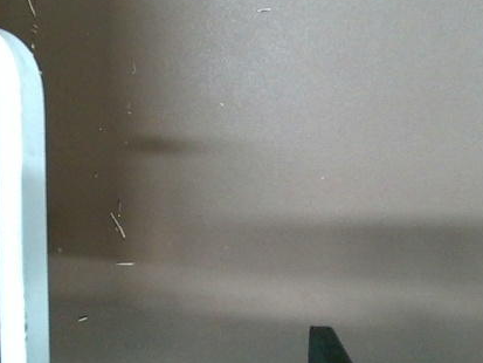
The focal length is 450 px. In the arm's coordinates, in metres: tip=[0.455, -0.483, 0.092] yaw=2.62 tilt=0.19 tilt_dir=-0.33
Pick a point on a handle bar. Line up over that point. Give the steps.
Handle bar: pixel (20, 219)
Going straight down, the gripper lands at: (220, 250)
Gap right in the picture ~ -0.024 m
Gap up in the picture ~ 0.056 m
Picture right, in the arm's axes = (cos(yaw), sin(yaw)) = (cos(2.62), sin(2.62)) = (-0.867, 0.498)
Picture up, in the arm's axes = (-sin(yaw), cos(yaw)) = (-0.498, -0.867)
Move = gap right * picture right + gap up * picture up = -0.024 * (-0.867, 0.498) + 0.056 * (-0.498, -0.867) = (-0.007, -0.061) m
New position = tip + move = (0.455, -0.483) + (-0.007, -0.061) = (0.448, -0.544) m
Distance to move = sqrt((-0.007)**2 + (-0.061)**2) = 0.061 m
Lined up before moving (within 0.02 m)? 0.061 >= 0.02, so no
